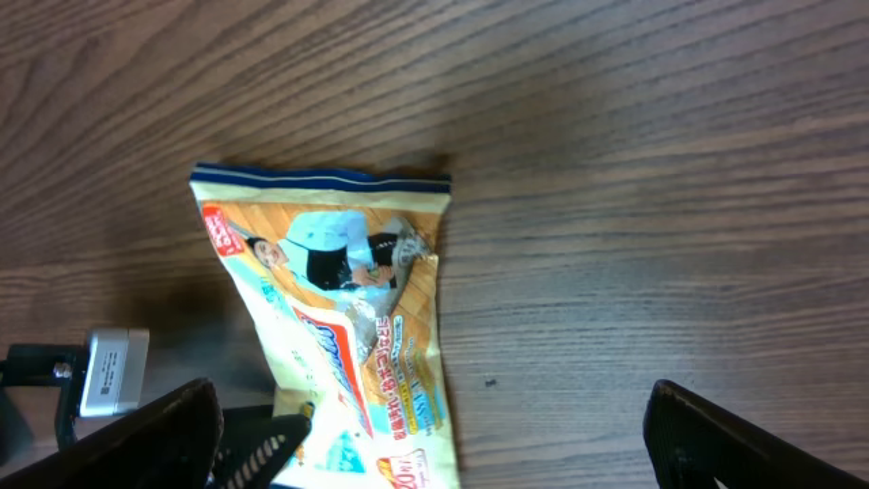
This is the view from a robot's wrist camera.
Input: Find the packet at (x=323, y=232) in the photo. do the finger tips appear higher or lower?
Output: Lower
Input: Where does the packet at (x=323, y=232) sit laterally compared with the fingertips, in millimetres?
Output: Left: 53mm
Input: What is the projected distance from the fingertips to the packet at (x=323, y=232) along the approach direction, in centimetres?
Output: 12.6cm
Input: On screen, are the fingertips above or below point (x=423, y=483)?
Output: Above
